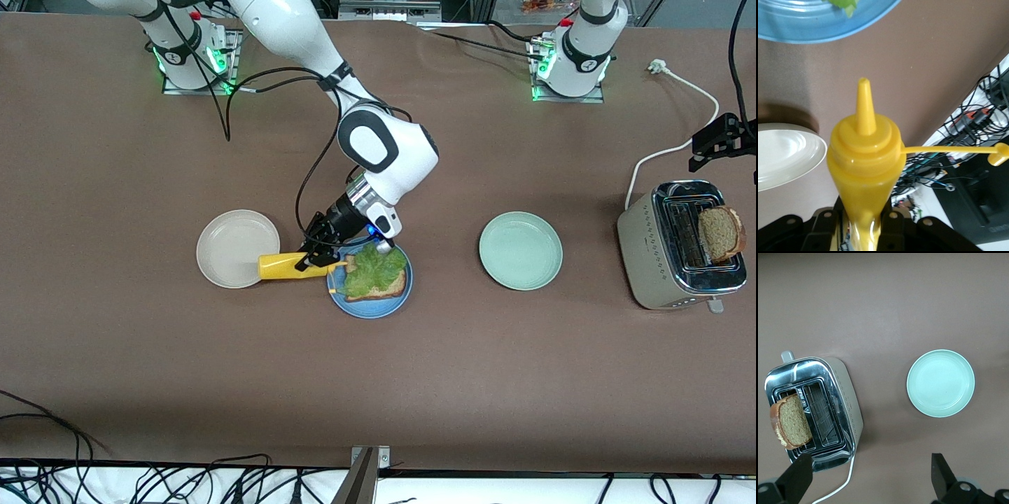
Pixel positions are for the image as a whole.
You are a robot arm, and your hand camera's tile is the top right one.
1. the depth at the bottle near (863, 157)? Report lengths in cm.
about 8.8 centimetres
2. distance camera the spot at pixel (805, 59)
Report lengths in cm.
about 22.1 centimetres
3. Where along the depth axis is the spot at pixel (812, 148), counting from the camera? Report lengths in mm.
about 362 millimetres
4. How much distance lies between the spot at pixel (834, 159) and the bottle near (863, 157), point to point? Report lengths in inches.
about 0.7 inches
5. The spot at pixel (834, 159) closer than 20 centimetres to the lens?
yes
